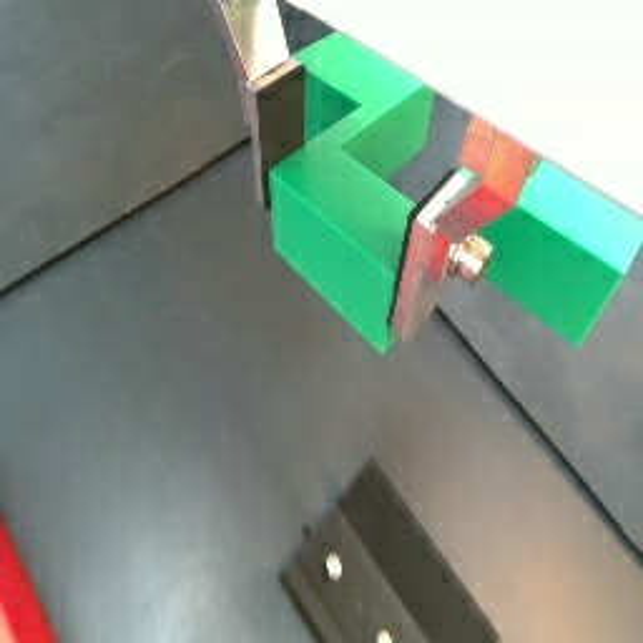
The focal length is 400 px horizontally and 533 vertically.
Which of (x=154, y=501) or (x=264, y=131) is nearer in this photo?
(x=264, y=131)

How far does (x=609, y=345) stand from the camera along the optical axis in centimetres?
32.9

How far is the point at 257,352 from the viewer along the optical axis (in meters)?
0.342

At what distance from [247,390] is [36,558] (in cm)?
16.4

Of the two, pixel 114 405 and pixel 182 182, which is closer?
pixel 114 405

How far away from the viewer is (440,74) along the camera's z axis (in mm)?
74

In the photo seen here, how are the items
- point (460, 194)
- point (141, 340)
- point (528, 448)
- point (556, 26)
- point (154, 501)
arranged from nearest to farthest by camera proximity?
point (556, 26) < point (460, 194) < point (154, 501) < point (141, 340) < point (528, 448)

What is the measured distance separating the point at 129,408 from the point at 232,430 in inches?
3.18

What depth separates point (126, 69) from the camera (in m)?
0.346

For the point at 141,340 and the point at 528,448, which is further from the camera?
the point at 528,448

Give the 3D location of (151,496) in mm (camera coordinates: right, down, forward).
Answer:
(-118, 94, 285)

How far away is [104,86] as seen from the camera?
0.337 meters

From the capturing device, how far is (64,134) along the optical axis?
32.5 cm

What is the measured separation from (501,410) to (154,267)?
0.332 m

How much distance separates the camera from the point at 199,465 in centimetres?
29.8

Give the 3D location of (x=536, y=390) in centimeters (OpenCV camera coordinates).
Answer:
(20.0, 4.5, 35.2)

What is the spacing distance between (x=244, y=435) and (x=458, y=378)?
0.199m

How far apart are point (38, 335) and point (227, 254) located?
162mm

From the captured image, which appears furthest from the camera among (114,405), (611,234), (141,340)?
(141,340)

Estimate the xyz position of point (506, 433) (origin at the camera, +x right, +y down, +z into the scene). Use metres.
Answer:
(0.173, 0.074, 0.353)

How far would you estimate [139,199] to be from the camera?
1.214 ft

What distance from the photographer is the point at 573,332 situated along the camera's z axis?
156 millimetres

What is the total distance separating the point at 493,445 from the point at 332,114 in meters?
0.262
